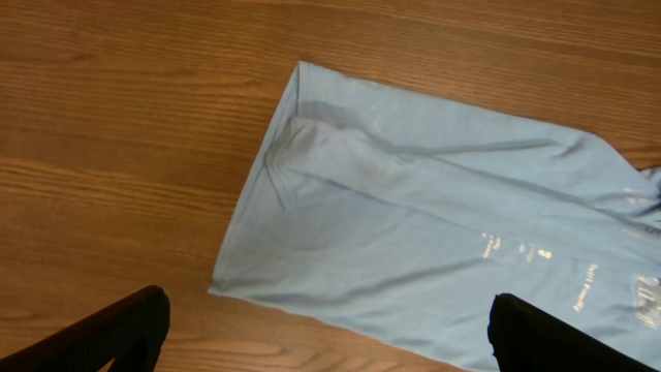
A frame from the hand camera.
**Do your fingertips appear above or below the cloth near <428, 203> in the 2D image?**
The fingertips appear below the cloth near <428, 203> in the 2D image.

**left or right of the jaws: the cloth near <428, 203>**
Right for the cloth near <428, 203>.

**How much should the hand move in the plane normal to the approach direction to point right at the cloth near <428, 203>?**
Move the gripper 10.5 cm right and 10.5 cm down.

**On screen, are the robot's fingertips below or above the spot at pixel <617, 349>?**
In the photo, the robot's fingertips are above the spot at pixel <617, 349>.

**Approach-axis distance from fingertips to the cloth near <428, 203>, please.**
Estimated 25.1 cm.

